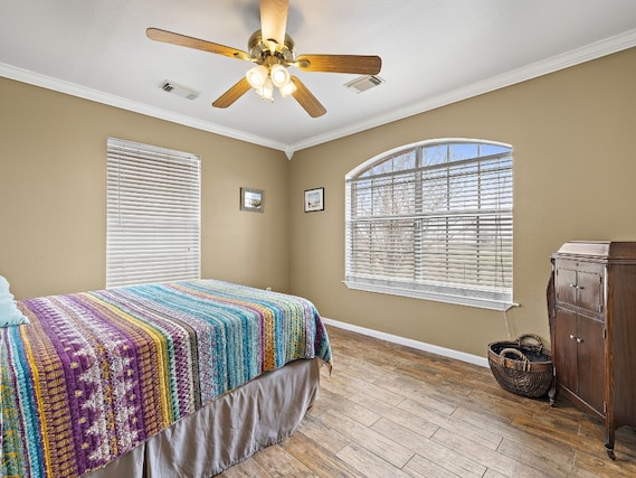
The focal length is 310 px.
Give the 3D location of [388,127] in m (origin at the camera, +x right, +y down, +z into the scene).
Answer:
(0.83, -1.31, 3.53)

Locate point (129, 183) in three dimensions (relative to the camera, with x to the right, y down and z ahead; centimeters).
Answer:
(-197, -59, 329)

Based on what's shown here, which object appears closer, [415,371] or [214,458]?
[214,458]

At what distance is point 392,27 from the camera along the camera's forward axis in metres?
2.04

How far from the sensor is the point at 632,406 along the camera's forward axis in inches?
63.8

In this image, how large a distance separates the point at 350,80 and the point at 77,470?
9.73 feet

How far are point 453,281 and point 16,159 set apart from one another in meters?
4.08

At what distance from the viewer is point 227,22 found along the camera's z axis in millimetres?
2020

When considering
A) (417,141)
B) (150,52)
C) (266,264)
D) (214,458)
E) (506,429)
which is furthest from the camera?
(266,264)

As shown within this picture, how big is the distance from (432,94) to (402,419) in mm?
2848

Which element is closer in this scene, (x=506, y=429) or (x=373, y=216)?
(x=506, y=429)

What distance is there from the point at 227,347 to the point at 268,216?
119 inches

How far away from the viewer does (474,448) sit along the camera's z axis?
1707 mm

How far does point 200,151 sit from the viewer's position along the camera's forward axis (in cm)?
379

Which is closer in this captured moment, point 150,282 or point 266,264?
point 150,282

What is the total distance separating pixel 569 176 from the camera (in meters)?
2.32

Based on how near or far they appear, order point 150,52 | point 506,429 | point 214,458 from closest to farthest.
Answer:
point 214,458
point 506,429
point 150,52

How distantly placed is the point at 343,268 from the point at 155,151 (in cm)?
259

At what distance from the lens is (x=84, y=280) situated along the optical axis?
9.95 feet

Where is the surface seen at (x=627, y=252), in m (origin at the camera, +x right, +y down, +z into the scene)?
(1.71, 0.07, 1.61)

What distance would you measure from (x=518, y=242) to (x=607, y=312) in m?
1.03

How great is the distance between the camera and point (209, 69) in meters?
2.61

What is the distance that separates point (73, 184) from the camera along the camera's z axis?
9.71ft
